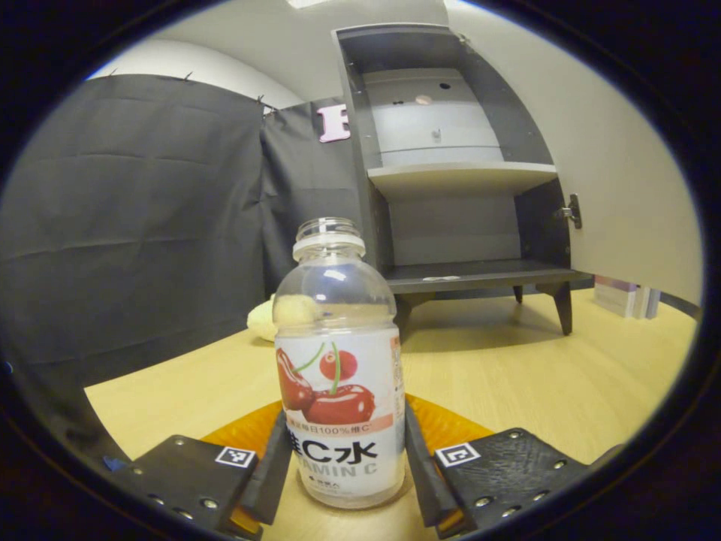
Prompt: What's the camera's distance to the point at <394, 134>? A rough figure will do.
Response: Approx. 25 inches.

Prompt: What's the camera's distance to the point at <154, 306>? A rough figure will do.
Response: Approx. 21 inches.

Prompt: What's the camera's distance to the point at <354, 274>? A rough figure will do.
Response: Approx. 4 inches.

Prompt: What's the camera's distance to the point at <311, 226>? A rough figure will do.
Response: Approx. 5 inches.

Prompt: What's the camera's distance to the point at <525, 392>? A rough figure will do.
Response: Approx. 8 inches.

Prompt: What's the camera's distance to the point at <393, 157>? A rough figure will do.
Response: Approx. 25 inches.

